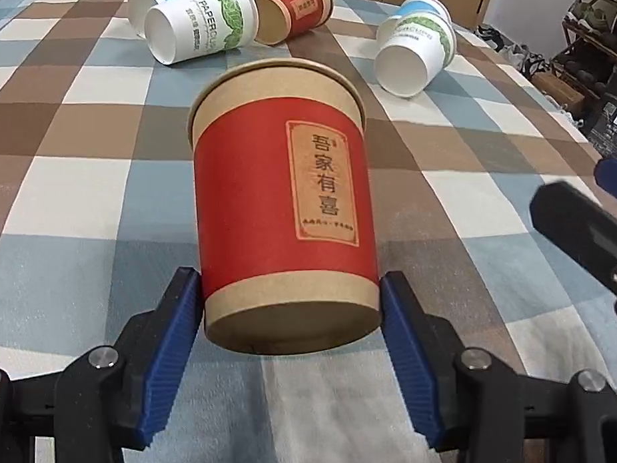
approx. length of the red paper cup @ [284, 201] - 0.107 metres
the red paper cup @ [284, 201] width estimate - 0.060 metres
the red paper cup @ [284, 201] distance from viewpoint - 0.123 metres
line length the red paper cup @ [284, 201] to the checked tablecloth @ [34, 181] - 0.193 metres
